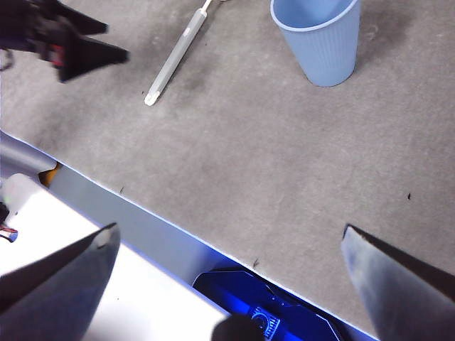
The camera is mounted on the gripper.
- What is the distance between the camera and the cup at [323, 42], in centimetres? No need to be exact.
= 30
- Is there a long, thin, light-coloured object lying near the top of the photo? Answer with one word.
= Yes
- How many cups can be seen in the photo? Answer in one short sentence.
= There is one cup.
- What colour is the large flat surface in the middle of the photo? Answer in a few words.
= Brownish grey
